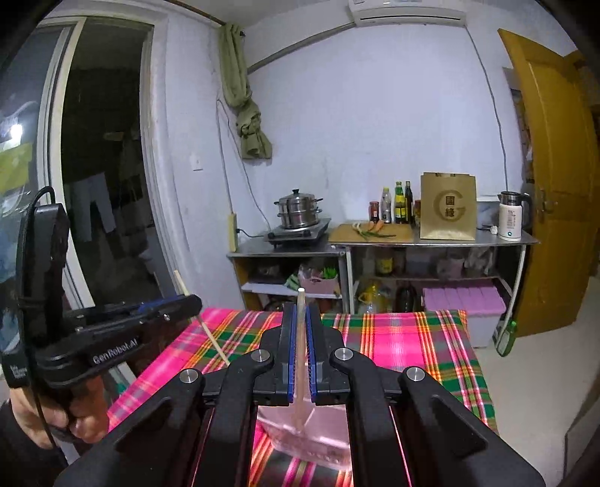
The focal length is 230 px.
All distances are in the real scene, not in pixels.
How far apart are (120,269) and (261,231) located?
1.96 metres

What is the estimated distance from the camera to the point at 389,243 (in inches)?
40.54

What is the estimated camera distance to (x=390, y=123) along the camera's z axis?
47.43 inches

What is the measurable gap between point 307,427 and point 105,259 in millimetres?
2856

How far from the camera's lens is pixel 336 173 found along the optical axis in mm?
1458

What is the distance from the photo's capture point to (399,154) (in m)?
1.26

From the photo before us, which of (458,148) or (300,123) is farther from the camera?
(300,123)

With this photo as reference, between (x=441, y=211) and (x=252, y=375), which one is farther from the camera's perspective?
(x=441, y=211)

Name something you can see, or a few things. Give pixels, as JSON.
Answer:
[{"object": "clear box", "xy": [311, 438]}]

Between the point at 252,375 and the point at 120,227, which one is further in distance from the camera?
the point at 120,227

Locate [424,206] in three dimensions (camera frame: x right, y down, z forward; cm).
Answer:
(58.5, -20.8, 94.8)

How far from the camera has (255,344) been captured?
542mm

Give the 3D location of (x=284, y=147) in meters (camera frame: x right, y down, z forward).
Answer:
(-0.100, -0.743, 1.521)

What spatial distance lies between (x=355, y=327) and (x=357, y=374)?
0.52m

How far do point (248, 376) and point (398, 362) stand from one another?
1.482 feet

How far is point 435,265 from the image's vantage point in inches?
50.58

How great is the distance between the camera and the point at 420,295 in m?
1.35

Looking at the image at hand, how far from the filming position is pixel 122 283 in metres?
2.19
